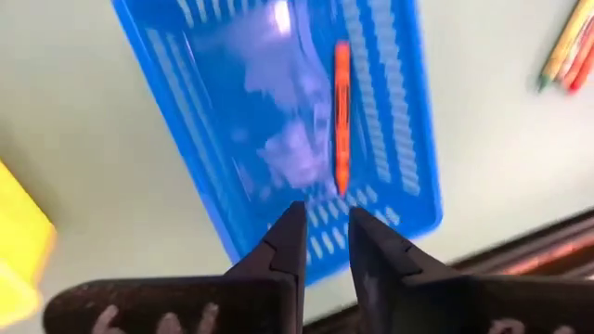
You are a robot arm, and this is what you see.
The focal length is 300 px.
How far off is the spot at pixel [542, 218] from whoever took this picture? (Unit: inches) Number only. 10.3
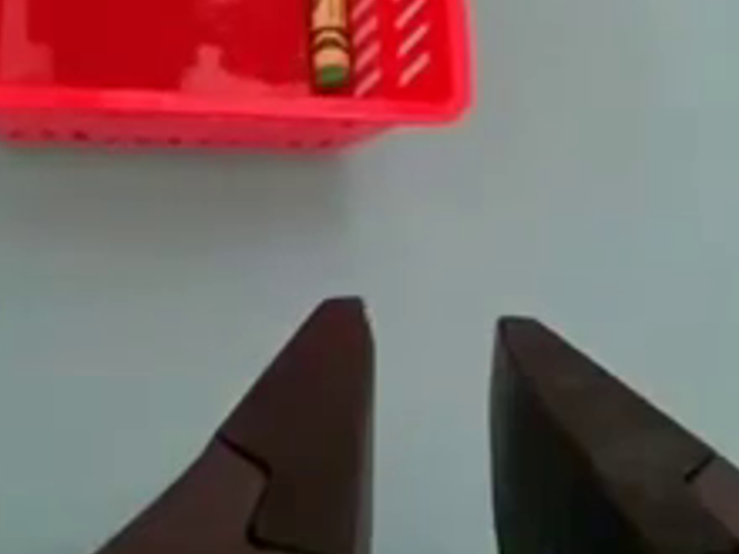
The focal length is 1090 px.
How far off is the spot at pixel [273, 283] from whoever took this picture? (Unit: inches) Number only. 10.1
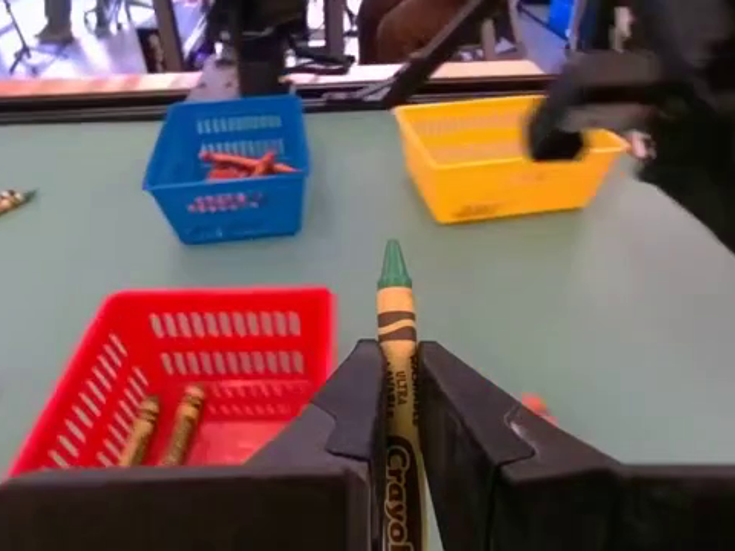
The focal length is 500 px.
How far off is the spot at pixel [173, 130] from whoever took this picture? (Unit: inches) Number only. 16.6
